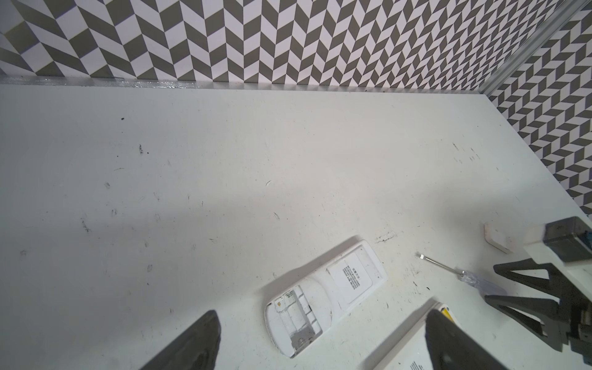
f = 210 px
how far forward along the approach axis is the empty remote near (x=336, y=288) relative to the finger tips
[inches] Use a full sentence. -> The forward offset of the empty remote near (x=336, y=288) from the gripper's fingertips along the gripper's pointing direction is 4.0 inches.
How far must the arm move sideways so the gripper is aligned with the screwdriver near (x=471, y=280)? [inches] Use a full sentence. -> Laterally, the screwdriver near (x=471, y=280) lies away from the gripper tips by 9.1 inches to the right.
Compute the distance along the gripper's forward axis from the finger tips to the screwdriver near (x=471, y=280). [inches] Use a full sentence. -> The axial distance from the jaws to the screwdriver near (x=471, y=280) is 6.4 inches.
State whether the empty remote near (x=336, y=288) appears left or right of the gripper. Use a full sentence. -> The side of the gripper that the empty remote near (x=336, y=288) is on is the right.
